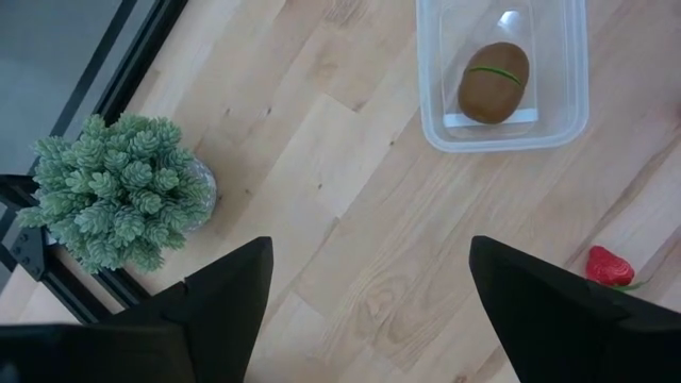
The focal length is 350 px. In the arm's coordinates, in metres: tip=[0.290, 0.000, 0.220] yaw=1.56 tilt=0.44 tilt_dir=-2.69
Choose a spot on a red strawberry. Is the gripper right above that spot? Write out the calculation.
Red strawberry: at (609, 269)
Spot straight below the gripper: (404, 224)
Gap right in the image ≈ 0.161 m
Gap up in the image ≈ -0.034 m
Image right, in the arm's axes = (cos(yaw), sin(yaw)) = (cos(1.56), sin(1.56)) = (0.011, 1.000)
Image up, in the arm's axes = (-sin(yaw), cos(yaw)) = (-1.000, 0.011)
Move = gap right × image right + gap up × image up = 0.161 × (0.011, 1.000) + (-0.034) × (-1.000, 0.011) = (0.036, 0.161) m
Target = tip + move = (0.290, 0.000) + (0.036, 0.161) = (0.326, 0.161) m
Distance to move = √(0.036² + 0.161²) = 0.165 m
Lined up (within 0.02 m)? 0.165 ≥ 0.02, so no
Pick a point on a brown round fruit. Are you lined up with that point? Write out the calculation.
Brown round fruit: at (495, 79)
Spot straight below the gripper: (404, 224)
Gap right in the image ≈ 0.076 m
Gap up in the image ≈ 0.118 m
Image right, in the arm's axes = (cos(yaw), sin(yaw)) = (cos(1.56), sin(1.56)) = (0.011, 1.000)
Image up, in the arm's axes = (-sin(yaw), cos(yaw)) = (-1.000, 0.011)
Move = gap right × image right + gap up × image up = 0.076 × (0.011, 1.000) + 0.118 × (-1.000, 0.011) = (-0.117, 0.077) m
Target = tip + move = (0.290, 0.000) + (-0.117, 0.077) = (0.173, 0.077) m
Distance to move = √((-0.117)² + 0.077²) = 0.140 m
Lined up (within 0.02 m)? 0.140 ≥ 0.02, so no
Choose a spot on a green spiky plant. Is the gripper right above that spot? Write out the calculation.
Green spiky plant: at (121, 193)
Spot straight below the gripper: (404, 224)
Gap right in the image ≈ -0.220 m
Gap up in the image ≈ 0.030 m
Image right, in the arm's axes = (cos(yaw), sin(yaw)) = (cos(1.56), sin(1.56)) = (0.011, 1.000)
Image up, in the arm's axes = (-sin(yaw), cos(yaw)) = (-1.000, 0.011)
Move = gap right × image right + gap up × image up = -0.220 × (0.011, 1.000) + 0.030 × (-1.000, 0.011) = (-0.032, -0.220) m
Target = tip + move = (0.290, 0.000) + (-0.032, -0.220) = (0.258, -0.220) m
Distance to move = √((-0.032)² + (-0.220)²) = 0.222 m
Lined up (within 0.02 m)? 0.222 ≥ 0.02, so no
